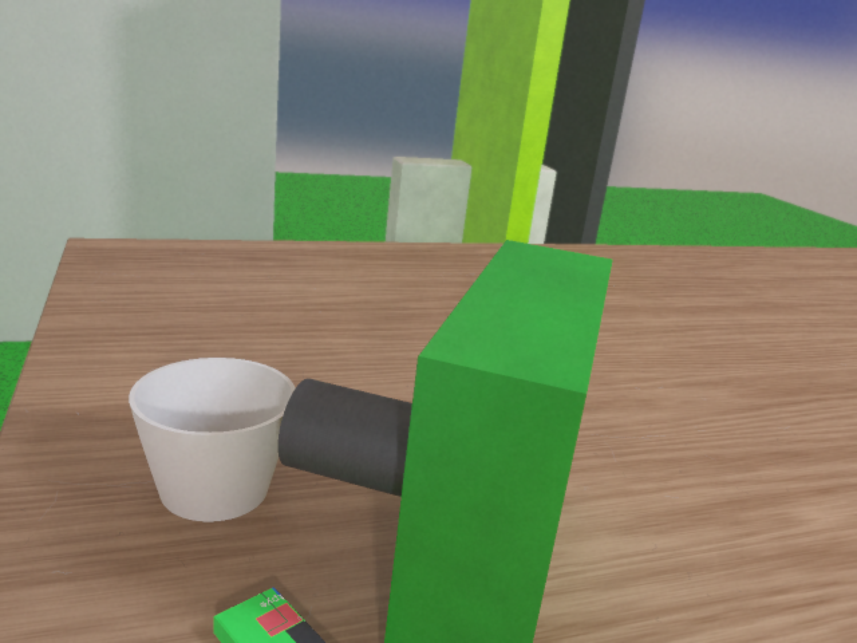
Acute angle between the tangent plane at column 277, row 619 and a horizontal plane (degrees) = 0
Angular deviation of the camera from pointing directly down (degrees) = 68
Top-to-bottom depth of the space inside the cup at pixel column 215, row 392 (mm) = 53
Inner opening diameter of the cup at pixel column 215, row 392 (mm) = 81
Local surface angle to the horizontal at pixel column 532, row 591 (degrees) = 90
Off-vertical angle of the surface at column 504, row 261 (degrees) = 90
